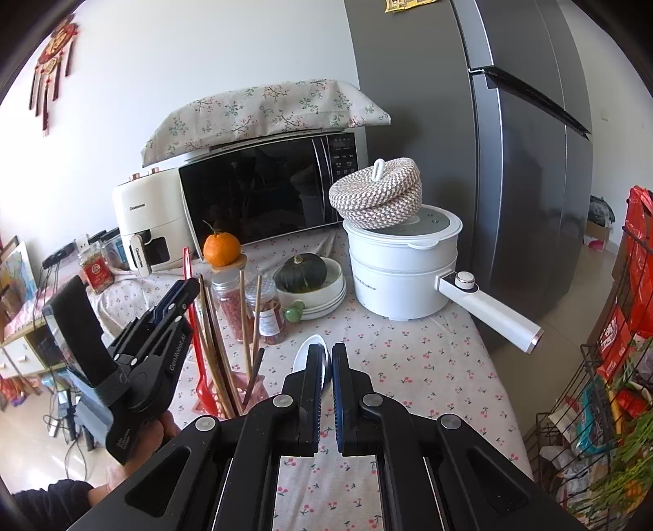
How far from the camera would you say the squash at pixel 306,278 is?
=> I'd estimate 51.0 cm.
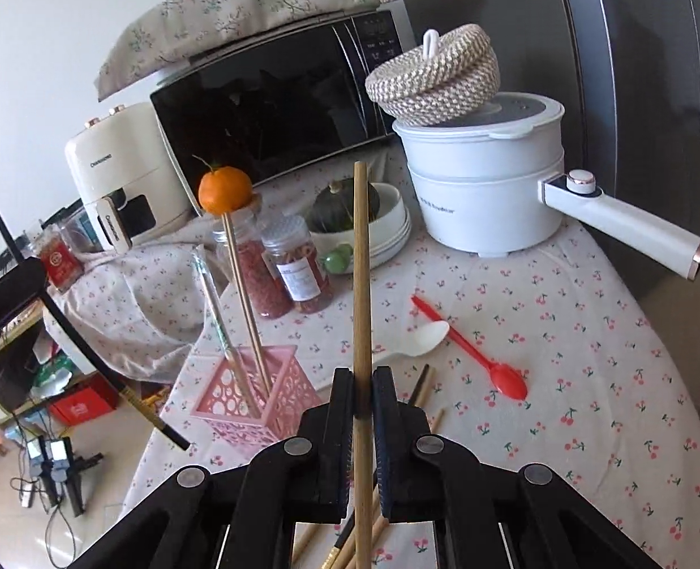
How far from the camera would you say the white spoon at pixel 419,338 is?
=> I'd estimate 37.8 cm.
